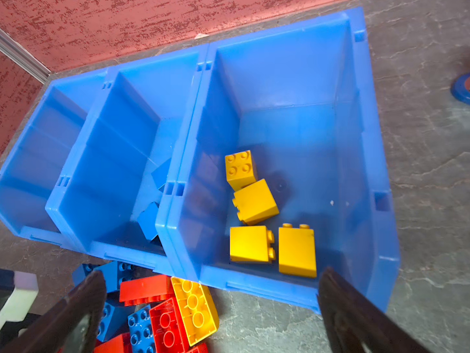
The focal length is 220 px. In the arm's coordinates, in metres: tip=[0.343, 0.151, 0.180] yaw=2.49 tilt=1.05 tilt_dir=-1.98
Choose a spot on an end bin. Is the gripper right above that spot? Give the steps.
End bin: pixel (352, 21)
Going straight down, the gripper lands at: (261, 294)
Offset right in the image ≈ 0.119 m
Offset up in the image ≈ 0.197 m
Image right, in the arm's axes = (cos(yaw), sin(yaw)) = (cos(2.49), sin(2.49)) = (-0.795, 0.606)
Image up, in the arm's axes = (-sin(yaw), cos(yaw)) = (-0.606, -0.795)
Move = offset right × image right + offset up × image up = 0.119 × (-0.795, 0.606) + 0.197 × (-0.606, -0.795) = (-0.214, -0.085) m
New position = tip + move = (0.343, 0.151) + (-0.214, -0.085) = (0.129, 0.066) m
Length of the move = √((-0.214)² + (-0.085)²) = 0.230 m
Lined up (within 0.02 m)? 0.230 ≥ 0.02, so no
